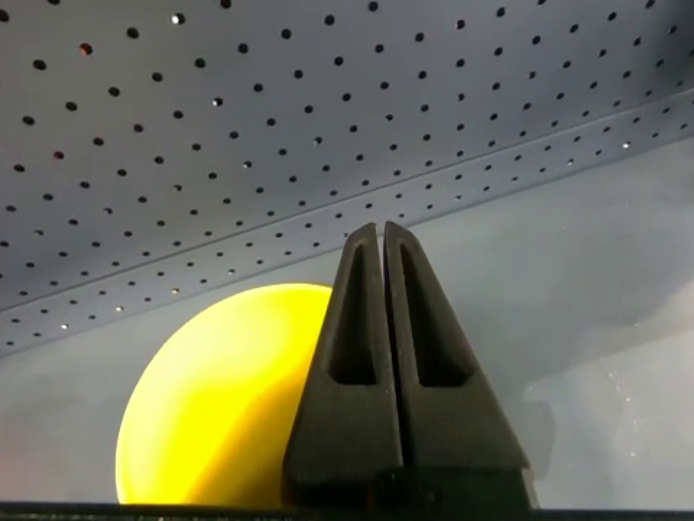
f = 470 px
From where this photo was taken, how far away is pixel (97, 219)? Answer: Roughly 34.0 centimetres from the viewpoint.
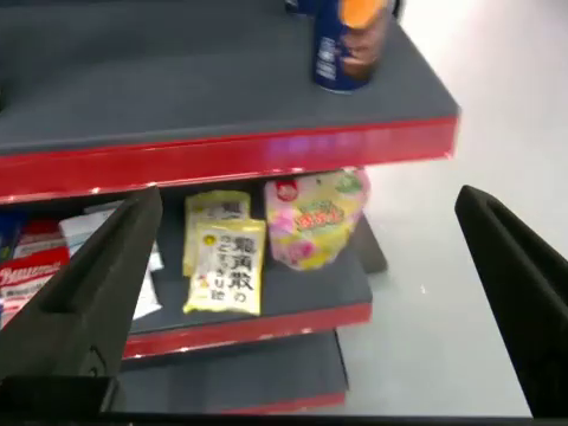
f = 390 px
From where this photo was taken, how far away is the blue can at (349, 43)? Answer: Roughly 34.6 centimetres from the viewpoint.
